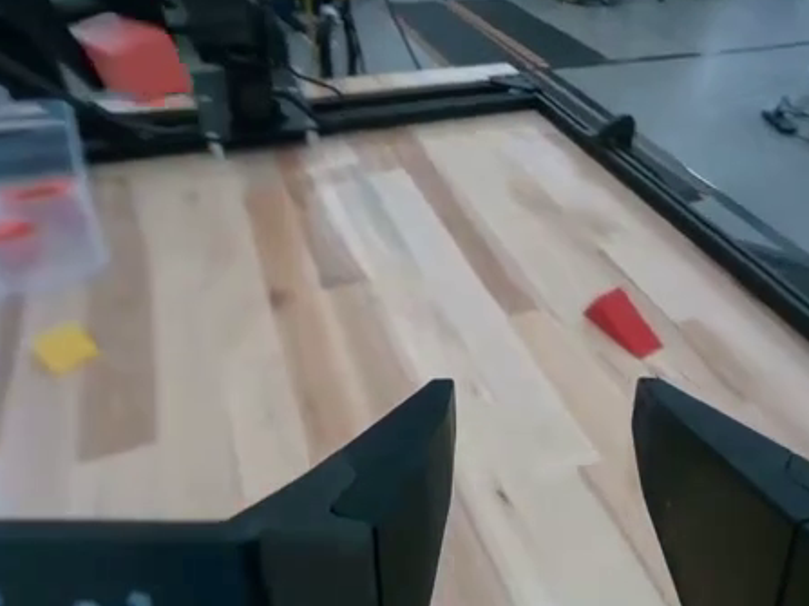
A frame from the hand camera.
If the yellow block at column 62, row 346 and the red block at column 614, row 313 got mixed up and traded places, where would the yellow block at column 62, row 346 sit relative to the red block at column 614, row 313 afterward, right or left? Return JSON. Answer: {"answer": "right"}
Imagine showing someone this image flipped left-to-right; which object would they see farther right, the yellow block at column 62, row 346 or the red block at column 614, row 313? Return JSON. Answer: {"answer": "the yellow block"}
